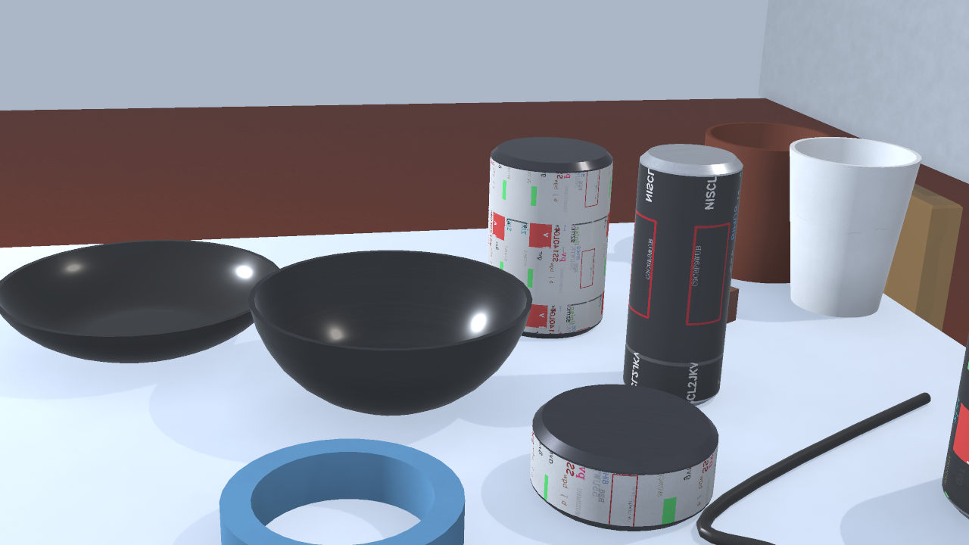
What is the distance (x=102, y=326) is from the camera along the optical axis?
2.329 feet

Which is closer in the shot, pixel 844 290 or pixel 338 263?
pixel 338 263

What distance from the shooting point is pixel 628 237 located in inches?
36.23

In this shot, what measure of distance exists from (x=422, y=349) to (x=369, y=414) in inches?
2.91

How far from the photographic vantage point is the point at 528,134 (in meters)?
4.762

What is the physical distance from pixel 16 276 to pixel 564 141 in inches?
13.36

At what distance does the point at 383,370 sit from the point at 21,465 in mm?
175

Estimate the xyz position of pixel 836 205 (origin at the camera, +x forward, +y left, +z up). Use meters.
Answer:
(0.741, -0.219, 0.042)

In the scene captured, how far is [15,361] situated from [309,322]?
16.6 centimetres

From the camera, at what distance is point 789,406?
0.643m

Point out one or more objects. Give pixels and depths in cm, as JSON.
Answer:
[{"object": "can", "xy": [553, 228], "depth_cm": 69.5}]

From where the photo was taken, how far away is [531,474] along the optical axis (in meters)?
0.547

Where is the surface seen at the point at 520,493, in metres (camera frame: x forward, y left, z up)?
(0.547, -0.017, -0.102)

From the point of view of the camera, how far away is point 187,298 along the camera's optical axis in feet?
2.462

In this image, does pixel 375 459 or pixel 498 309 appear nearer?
pixel 375 459

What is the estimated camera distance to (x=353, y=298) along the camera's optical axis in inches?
27.27

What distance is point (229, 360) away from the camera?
679mm
